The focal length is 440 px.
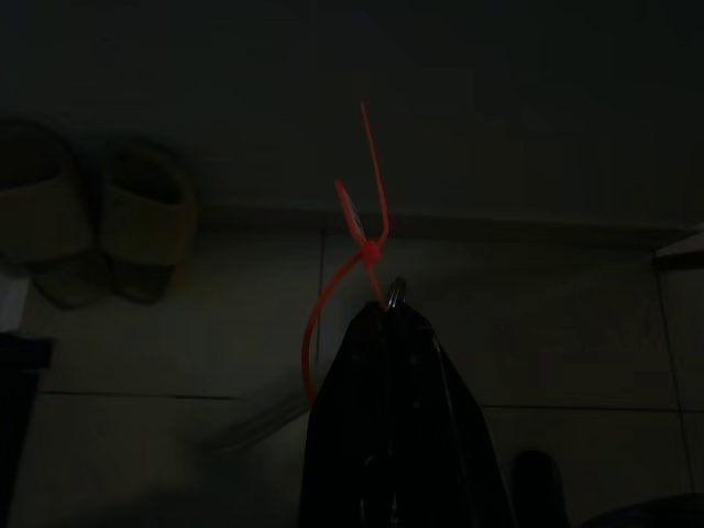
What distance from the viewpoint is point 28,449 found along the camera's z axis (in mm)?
615

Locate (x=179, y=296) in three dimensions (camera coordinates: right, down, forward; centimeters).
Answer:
(-27.0, 4.9, 68.7)

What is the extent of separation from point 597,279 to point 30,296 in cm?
94.1

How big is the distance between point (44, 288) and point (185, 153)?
29.0 cm

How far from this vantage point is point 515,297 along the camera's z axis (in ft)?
2.54

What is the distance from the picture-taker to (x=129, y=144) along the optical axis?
1.549ft

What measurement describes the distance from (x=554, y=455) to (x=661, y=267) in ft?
1.38

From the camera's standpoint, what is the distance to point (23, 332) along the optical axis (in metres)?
0.63

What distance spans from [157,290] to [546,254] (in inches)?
26.05

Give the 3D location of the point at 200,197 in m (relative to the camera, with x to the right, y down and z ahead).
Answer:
(-0.207, -0.092, 0.598)

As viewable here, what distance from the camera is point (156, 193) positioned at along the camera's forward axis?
512 millimetres

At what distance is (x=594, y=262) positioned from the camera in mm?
804

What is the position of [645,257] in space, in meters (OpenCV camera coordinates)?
(0.549, -0.013, 0.814)

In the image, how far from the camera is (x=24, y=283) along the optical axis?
0.58 meters

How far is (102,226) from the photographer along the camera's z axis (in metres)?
0.52

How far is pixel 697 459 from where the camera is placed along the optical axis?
27.64 inches
